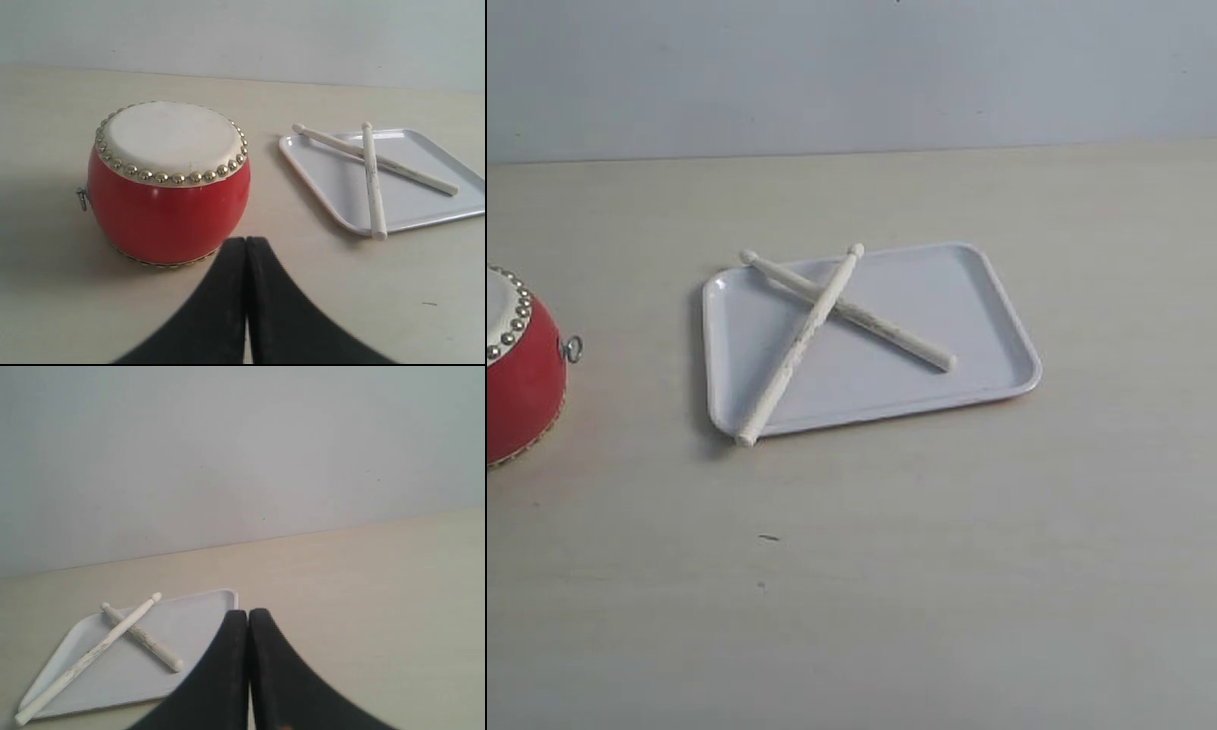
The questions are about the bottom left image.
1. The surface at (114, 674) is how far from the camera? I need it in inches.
18.2 inches, roughly.
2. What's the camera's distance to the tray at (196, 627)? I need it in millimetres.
Around 512 millimetres.
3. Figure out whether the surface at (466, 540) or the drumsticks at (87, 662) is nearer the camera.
That would be the drumsticks at (87, 662).
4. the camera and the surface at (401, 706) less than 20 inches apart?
Yes.
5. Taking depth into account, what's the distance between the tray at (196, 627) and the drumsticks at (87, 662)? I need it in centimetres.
14.3 centimetres
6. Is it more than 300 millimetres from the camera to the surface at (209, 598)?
Yes.
